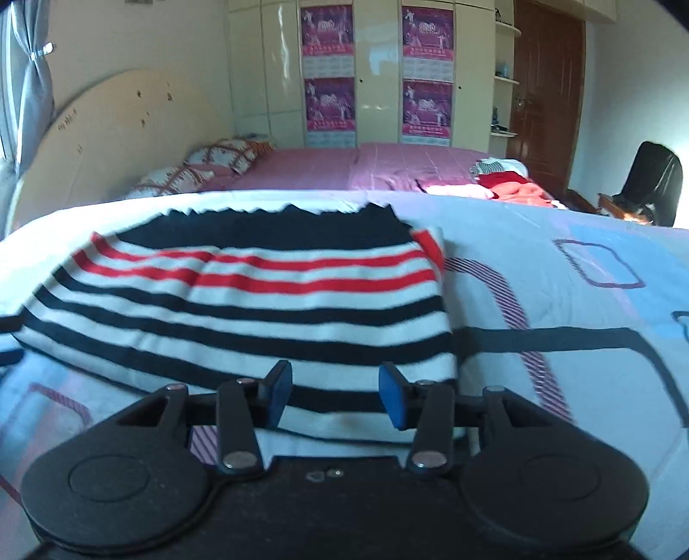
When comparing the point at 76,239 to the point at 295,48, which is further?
the point at 295,48

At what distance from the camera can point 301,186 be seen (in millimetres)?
1368

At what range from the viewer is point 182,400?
0.080m

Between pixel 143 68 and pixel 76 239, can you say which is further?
pixel 143 68

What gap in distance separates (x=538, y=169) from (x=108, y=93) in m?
3.662

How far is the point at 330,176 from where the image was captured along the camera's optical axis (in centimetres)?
145.9

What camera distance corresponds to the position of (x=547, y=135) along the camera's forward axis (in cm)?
249.0

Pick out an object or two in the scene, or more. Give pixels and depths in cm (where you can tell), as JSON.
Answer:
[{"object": "pink sheet", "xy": [345, 168]}, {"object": "dark chair", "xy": [650, 181]}, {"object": "folded knit garment", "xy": [259, 301], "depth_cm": 25.9}, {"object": "light blue bedspread", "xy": [581, 310], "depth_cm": 24.9}]

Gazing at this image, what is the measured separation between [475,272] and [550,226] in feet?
0.704

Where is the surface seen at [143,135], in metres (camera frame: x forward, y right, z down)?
(1.249, -0.978, -0.811)

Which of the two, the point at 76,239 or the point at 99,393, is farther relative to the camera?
the point at 76,239

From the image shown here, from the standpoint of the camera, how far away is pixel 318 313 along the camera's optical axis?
24.4 cm

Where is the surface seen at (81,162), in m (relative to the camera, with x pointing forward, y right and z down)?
(0.900, -1.039, -0.540)

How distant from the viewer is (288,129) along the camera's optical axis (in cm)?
234.8

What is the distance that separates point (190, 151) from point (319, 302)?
1917mm

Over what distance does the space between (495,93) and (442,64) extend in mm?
735

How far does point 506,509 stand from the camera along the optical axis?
42 millimetres

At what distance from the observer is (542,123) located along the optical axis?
2428 mm
